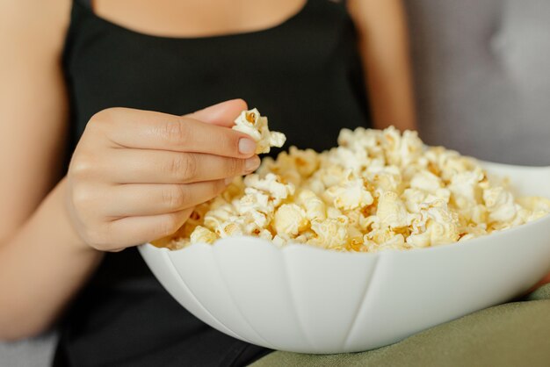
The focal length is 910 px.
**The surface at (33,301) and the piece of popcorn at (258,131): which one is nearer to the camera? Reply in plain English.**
Of the two, the surface at (33,301) and the piece of popcorn at (258,131), the one nearest the camera is the piece of popcorn at (258,131).

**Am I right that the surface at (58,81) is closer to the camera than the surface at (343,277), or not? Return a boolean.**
false

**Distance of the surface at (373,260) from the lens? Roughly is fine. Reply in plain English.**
From the look of it, the surface at (373,260) is 40 centimetres from the camera.

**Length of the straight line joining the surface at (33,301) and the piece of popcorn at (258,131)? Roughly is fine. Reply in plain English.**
Going straight from the surface at (33,301) to the piece of popcorn at (258,131) covers 19 centimetres.

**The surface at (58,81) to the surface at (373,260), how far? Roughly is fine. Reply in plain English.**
Straight-line distance, the surface at (58,81) to the surface at (373,260): 29 centimetres.

